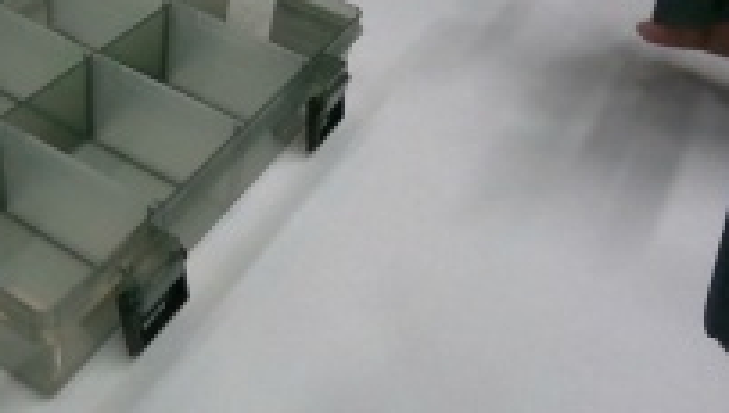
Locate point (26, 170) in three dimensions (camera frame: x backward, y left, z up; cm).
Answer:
(-23.5, 10.7, 1.1)

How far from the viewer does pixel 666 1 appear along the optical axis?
0.949 ft

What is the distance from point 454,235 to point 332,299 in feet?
0.20

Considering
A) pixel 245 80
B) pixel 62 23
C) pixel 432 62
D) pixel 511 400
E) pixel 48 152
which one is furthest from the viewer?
pixel 432 62

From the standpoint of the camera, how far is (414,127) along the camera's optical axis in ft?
1.13

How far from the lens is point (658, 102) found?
40.5cm

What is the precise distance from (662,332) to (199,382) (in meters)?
0.17

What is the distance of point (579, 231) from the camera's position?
322 mm

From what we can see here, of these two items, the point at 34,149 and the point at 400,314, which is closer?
the point at 34,149

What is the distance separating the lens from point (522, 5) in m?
0.45

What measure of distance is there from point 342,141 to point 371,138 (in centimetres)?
1.4

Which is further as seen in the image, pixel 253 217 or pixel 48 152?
pixel 253 217

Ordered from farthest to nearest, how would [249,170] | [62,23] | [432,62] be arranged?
[432,62] > [62,23] > [249,170]

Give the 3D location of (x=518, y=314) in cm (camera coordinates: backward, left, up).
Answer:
(-28.2, -5.2, -3.7)

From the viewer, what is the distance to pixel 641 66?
1.399 ft

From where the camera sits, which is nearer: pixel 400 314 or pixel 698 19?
pixel 400 314

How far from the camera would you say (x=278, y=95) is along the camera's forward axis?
0.27 m

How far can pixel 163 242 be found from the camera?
0.22 m

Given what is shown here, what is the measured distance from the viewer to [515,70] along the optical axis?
397 mm

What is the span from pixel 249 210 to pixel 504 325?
98 mm

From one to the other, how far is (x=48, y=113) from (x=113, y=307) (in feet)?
0.26

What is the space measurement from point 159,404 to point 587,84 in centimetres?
27.4

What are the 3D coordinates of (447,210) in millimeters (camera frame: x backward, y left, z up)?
(-311, -31, -1)
